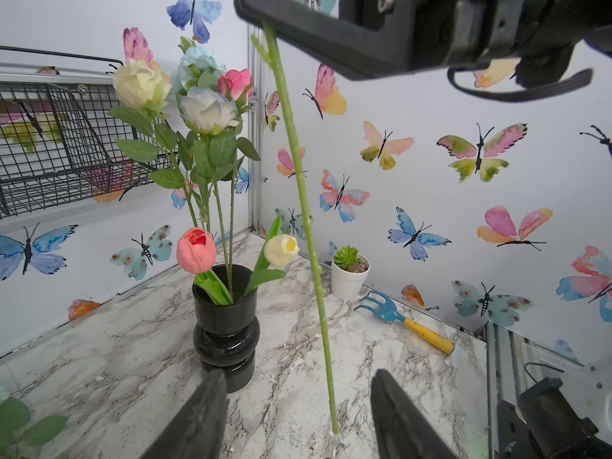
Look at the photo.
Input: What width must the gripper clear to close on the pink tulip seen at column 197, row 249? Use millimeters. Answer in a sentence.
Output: Width-wise, the pink tulip seen at column 197, row 249 comes in at 33 mm.
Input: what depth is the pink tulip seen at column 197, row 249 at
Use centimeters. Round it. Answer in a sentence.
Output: From where the picture was taken, the pink tulip seen at column 197, row 249 is about 22 cm away.
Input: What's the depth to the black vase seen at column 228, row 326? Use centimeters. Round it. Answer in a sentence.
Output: The camera is separated from the black vase seen at column 228, row 326 by 35 cm.
